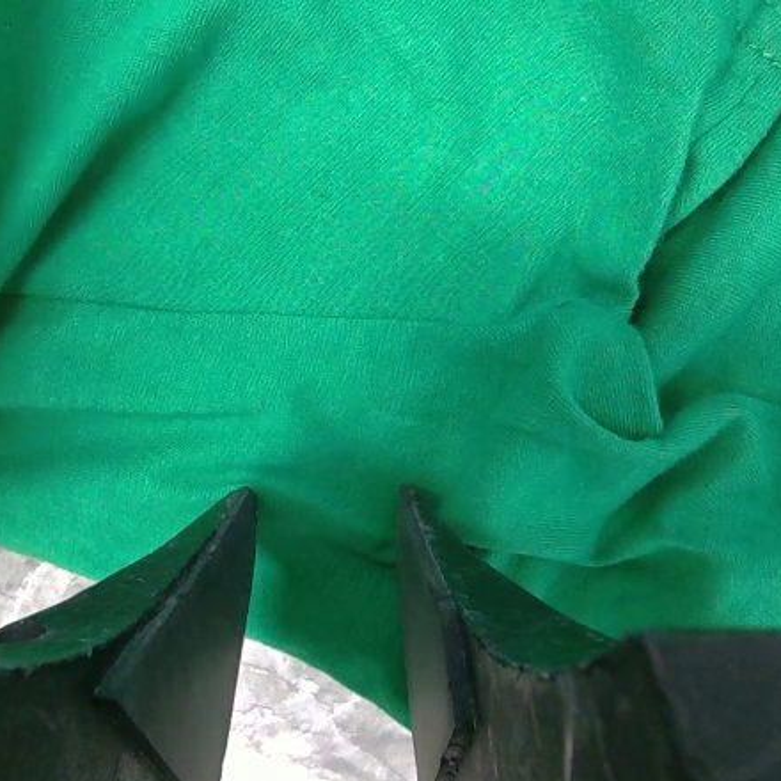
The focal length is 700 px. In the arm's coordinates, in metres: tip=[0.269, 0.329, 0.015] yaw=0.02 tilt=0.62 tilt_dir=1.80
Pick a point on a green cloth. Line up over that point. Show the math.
Green cloth: pixel (544, 261)
Spot straight below the gripper: (323, 508)
Error right in the picture ≈ 0.042 m
Error up in the picture ≈ 0.051 m
Picture right, in the arm's axes = (cos(yaw), sin(yaw)) = (cos(0.02), sin(0.02)) = (1.000, 0.020)
Picture up, in the arm's axes = (-sin(yaw), cos(yaw)) = (-0.020, 1.000)
Move = error right × picture right + error up × picture up = 0.042 × (1.000, 0.020) + 0.051 × (-0.020, 1.000) = (0.041, 0.052) m
New position = tip + move = (0.269, 0.329) + (0.041, 0.052) = (0.310, 0.381) m
Length of the move = √(0.041² + 0.052²) = 0.066 m
Already lined up (within 0.02 m)? 0.066 ≥ 0.02, so no
